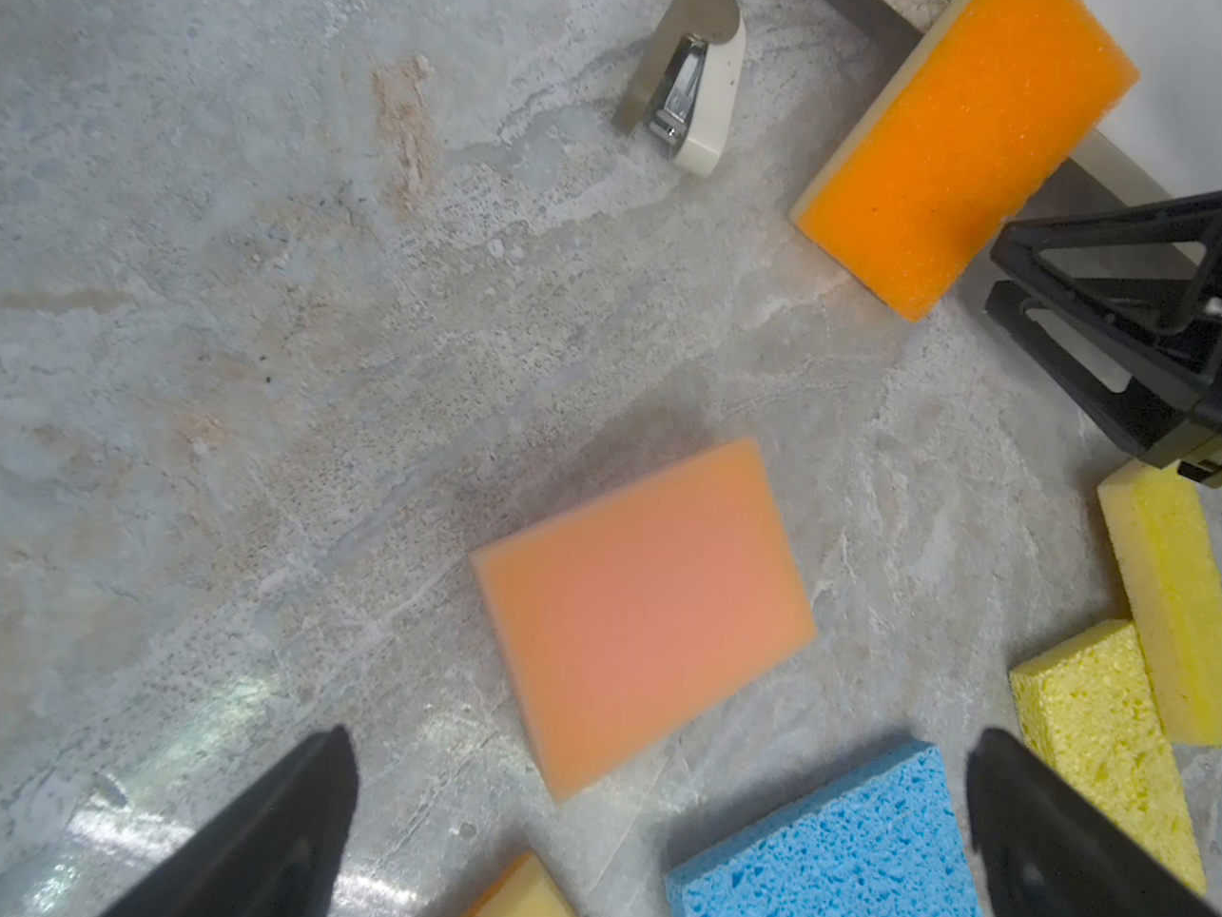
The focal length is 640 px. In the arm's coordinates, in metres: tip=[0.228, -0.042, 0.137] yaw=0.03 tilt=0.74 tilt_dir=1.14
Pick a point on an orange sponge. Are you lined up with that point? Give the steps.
Orange sponge: at (961, 120)
Where the gripper would land if lowered straight down: (521, 650)
Offset right in the picture ≈ 0.154 m
Offset up in the picture ≈ 0.173 m
Picture right, in the arm's axes = (cos(yaw), sin(yaw)) = (cos(0.03), sin(0.03)) = (1.000, 0.030)
Picture up, in the arm's axes = (-sin(yaw), cos(yaw)) = (-0.030, 1.000)
Move = offset right · picture right + offset up · picture up = 0.154 · (1.000, 0.030) + 0.173 · (-0.030, 1.000) = (0.149, 0.178) m
Target = tip + move = (0.228, -0.042) + (0.149, 0.178) = (0.377, 0.136) m
Length of the move = √(0.149² + 0.178²) = 0.232 m
Lined up (within 0.02 m)? 0.232 ≥ 0.02, so no
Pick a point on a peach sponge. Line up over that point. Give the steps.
Peach sponge: at (641, 613)
Where the gripper would land if lowered straight down: (521, 650)
Offset right in the picture ≈ 0.036 m
Offset up in the picture ≈ 0.008 m
Picture right, in the arm's axes = (cos(yaw), sin(yaw)) = (cos(0.03), sin(0.03)) = (1.000, 0.030)
Picture up, in the arm's axes = (-sin(yaw), cos(yaw)) = (-0.030, 1.000)
Move = offset right · picture right + offset up · picture up = 0.036 · (1.000, 0.030) + 0.008 · (-0.030, 1.000) = (0.036, 0.009) m
Target = tip + move = (0.228, -0.042) + (0.036, 0.009) = (0.264, -0.033) m
Length of the move = √(0.036² + 0.009²) = 0.037 m
Already lined up (within 0.02 m)? 0.037 ≥ 0.02, so no
